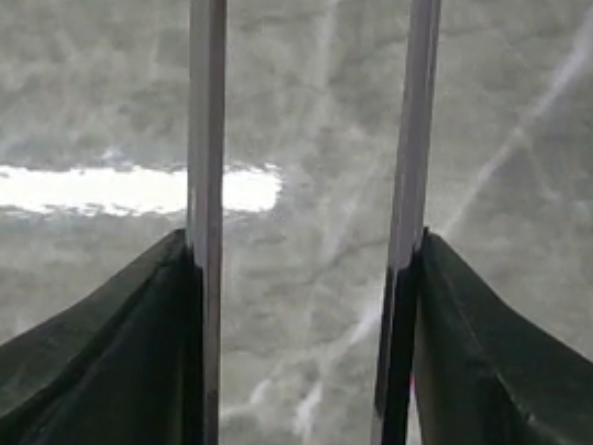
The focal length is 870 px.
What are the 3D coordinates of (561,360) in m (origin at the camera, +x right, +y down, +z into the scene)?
(0.028, 0.014, 0.091)

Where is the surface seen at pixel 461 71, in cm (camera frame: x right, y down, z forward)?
(4.3, -3.9, 22.0)

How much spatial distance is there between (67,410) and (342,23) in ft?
0.528

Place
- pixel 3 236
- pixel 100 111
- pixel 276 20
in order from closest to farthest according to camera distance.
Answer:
pixel 276 20, pixel 100 111, pixel 3 236

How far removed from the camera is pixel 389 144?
233 mm

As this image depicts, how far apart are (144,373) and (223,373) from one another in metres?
0.169

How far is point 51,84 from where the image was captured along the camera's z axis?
25.0 centimetres

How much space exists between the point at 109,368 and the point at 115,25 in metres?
0.163

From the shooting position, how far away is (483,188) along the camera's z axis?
0.231 metres

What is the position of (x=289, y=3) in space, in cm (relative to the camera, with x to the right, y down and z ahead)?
(-0.2, -5.7, 22.4)

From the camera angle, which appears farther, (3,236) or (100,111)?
(3,236)

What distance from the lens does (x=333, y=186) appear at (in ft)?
0.792

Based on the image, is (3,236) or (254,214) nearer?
(254,214)

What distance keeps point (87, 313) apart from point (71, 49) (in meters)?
0.154

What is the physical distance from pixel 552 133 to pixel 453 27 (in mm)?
38

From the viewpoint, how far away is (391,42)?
0.222 m

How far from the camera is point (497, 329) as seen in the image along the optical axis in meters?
0.099

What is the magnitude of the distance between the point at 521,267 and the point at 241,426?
105 mm

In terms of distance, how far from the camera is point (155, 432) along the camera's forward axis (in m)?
0.117

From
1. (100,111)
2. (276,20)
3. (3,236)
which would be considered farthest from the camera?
(3,236)

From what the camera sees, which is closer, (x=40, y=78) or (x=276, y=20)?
(x=276, y=20)

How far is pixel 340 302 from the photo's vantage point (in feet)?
0.840

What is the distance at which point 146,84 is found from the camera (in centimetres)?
24.3
